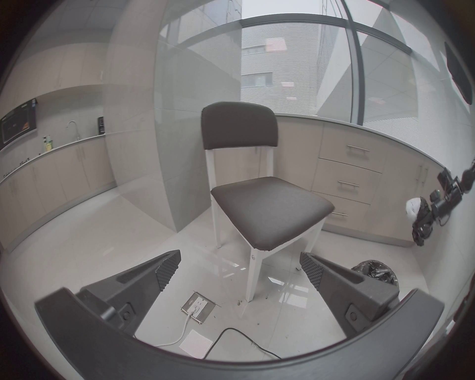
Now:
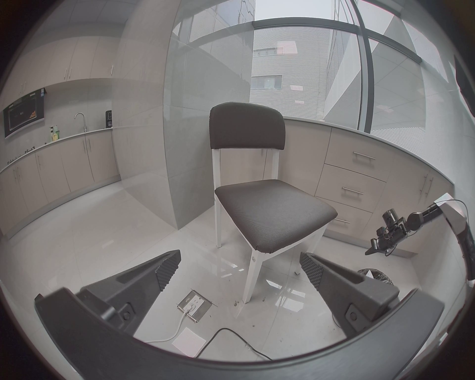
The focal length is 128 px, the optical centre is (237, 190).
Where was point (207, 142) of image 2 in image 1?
[200, 143]
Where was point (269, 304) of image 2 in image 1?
[272, 301]
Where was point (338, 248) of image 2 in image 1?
[338, 241]
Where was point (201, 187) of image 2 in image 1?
[198, 188]
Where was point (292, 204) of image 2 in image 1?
[289, 200]
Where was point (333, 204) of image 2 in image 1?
[329, 198]
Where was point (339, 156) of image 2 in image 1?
[333, 149]
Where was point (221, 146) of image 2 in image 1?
[215, 146]
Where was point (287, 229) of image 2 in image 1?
[285, 225]
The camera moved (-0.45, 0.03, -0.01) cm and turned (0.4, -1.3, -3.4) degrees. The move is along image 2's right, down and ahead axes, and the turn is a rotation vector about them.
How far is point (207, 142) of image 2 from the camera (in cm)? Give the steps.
Match in image 1: (200, 143)
Lens distortion: small
Without the rotation = (200, 143) rotated by (-0.4, 1.3, 3.4) degrees = (206, 142)
Shift in x = 206 - 207 = -1 px, too small to triangulate
Depth by eye ≈ 89.9 cm
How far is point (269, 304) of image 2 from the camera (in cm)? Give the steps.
Match in image 1: (272, 301)
Lens distortion: too large to triangulate
Depth by eye ≈ 46.4 cm
